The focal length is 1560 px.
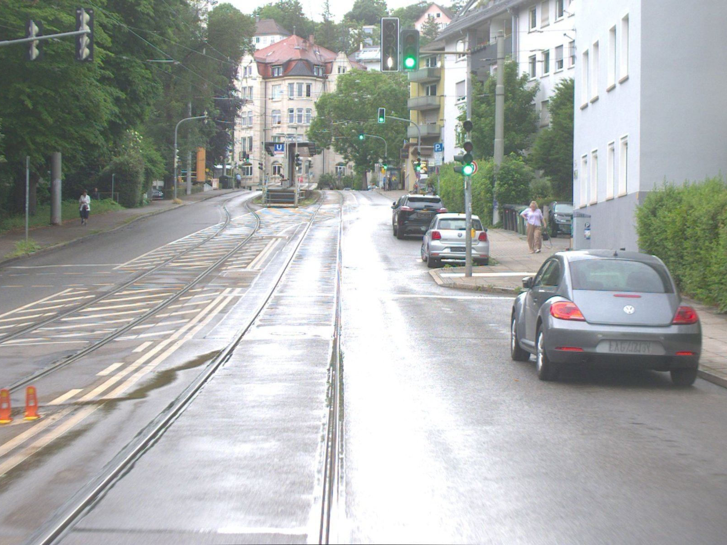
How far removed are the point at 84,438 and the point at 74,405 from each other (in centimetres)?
262

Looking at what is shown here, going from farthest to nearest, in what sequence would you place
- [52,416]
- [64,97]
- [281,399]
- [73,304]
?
1. [64,97]
2. [73,304]
3. [281,399]
4. [52,416]

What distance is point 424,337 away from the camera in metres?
23.2

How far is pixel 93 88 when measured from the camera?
5512cm

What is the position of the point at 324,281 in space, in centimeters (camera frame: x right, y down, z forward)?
(-91, 21, 3577)

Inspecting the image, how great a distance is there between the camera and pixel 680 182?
36.7 metres

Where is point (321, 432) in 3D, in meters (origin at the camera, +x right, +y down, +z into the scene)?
(-0.34, 1.28, 12.53)

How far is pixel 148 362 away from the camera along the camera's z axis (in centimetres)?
1891

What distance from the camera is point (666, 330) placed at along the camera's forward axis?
55.6 feet

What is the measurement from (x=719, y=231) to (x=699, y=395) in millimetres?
12987

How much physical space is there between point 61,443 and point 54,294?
20880mm

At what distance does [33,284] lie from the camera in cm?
3525

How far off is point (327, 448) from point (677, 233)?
71.5 ft

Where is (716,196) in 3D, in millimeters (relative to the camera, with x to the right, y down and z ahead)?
(6965, -1492, 30866)

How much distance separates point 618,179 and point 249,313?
16.8 meters

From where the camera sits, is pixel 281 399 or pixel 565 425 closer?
pixel 565 425

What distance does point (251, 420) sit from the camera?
525 inches

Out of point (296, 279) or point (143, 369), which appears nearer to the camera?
point (143, 369)

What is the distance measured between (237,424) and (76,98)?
47.3 metres

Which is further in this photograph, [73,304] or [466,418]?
[73,304]

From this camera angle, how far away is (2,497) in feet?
30.5

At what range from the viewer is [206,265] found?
41.6 meters

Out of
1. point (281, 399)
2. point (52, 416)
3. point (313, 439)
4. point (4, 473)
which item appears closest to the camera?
point (4, 473)
